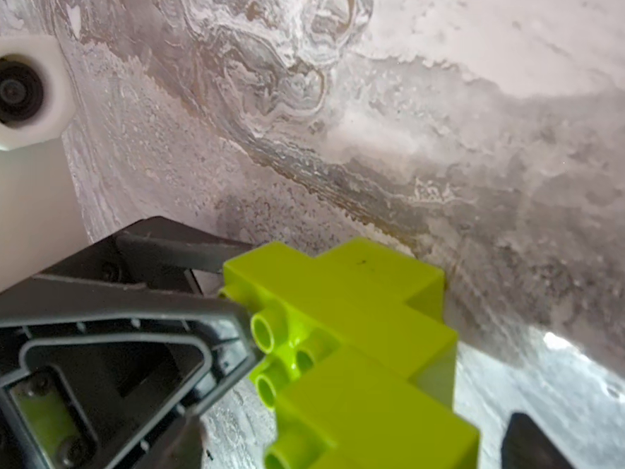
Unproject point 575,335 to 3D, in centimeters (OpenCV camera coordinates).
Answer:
(5.9, 2.1, 10.6)

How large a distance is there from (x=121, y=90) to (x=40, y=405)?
0.158m

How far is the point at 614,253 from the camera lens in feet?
0.308

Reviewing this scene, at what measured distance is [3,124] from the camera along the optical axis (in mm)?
154

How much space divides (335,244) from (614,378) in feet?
0.276

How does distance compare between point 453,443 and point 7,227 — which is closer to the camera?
point 453,443

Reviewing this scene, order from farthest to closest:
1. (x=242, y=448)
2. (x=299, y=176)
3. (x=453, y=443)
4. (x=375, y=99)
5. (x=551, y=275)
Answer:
(x=242, y=448) > (x=299, y=176) > (x=375, y=99) > (x=551, y=275) > (x=453, y=443)

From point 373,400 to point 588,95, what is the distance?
6.8 cm

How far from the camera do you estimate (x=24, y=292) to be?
0.485 ft

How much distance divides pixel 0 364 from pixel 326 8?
0.130 m

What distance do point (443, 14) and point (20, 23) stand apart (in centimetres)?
36.5

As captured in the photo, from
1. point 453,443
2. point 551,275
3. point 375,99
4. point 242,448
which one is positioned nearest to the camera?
point 453,443

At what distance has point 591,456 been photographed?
113mm

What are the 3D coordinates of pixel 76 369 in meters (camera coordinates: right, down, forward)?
(-0.068, 0.035, 0.149)

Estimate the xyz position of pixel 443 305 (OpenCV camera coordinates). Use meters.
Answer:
(0.036, 0.017, 0.131)

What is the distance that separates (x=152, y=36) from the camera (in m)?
0.212

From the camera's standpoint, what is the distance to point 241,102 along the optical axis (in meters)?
0.175

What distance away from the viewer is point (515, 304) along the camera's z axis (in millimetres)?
115

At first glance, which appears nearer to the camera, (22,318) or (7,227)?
(22,318)

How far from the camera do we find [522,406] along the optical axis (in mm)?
123

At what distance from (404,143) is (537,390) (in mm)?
66

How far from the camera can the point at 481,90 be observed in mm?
104

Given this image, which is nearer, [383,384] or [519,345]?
[383,384]
